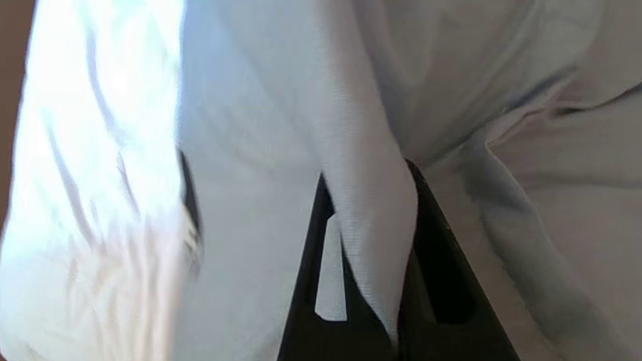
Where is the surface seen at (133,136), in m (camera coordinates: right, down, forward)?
(-0.181, -0.042, 0.493)

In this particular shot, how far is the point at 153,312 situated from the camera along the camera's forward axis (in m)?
0.456

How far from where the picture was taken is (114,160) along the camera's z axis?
50.2 centimetres

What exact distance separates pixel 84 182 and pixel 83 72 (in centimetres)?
11.9

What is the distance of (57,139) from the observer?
0.550 metres

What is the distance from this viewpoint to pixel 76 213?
1.704 feet

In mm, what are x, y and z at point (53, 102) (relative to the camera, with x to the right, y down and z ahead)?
(-294, -86, 562)

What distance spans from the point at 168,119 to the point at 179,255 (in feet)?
0.416

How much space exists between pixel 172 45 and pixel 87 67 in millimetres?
119

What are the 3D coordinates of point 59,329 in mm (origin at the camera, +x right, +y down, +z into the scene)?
(-271, 154, 526)

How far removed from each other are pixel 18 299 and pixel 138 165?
0.775 feet

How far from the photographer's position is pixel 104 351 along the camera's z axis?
1.590ft

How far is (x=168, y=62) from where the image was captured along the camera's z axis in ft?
1.584

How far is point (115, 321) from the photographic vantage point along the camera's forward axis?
1.570 feet

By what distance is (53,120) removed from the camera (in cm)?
55.7

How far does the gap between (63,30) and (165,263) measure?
0.996 ft

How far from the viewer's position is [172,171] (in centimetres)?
46.4
